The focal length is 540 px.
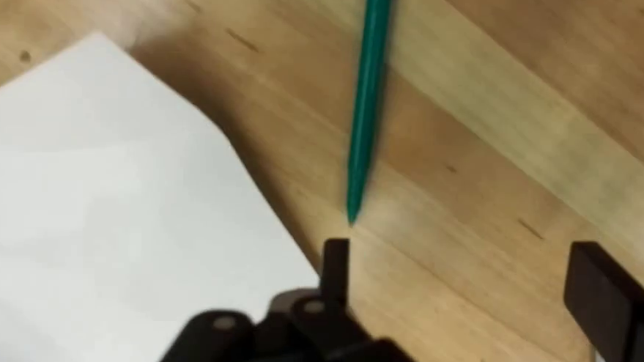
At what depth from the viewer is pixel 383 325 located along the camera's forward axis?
20.9 cm

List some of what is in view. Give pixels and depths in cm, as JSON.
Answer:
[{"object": "white paper", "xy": [78, 223], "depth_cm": 20.3}, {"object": "green pen", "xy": [371, 78], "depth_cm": 17.5}]

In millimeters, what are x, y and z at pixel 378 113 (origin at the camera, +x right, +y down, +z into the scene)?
(19, -23, 182)

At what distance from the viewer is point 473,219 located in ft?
0.624

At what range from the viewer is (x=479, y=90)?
0.175 metres

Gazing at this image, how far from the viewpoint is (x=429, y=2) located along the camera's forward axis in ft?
0.554

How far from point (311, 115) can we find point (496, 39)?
0.065m

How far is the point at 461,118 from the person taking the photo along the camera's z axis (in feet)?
0.588

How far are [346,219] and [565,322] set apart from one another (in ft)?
0.311

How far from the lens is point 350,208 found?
19.1 cm

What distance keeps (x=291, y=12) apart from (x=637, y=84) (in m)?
0.114

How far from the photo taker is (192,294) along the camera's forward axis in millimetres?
209

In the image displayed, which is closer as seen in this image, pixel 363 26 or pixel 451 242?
pixel 363 26

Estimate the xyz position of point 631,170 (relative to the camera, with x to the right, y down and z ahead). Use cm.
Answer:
(10.7, -0.4, 17.8)

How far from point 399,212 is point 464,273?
1.38 inches

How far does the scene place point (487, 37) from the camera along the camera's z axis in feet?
0.558
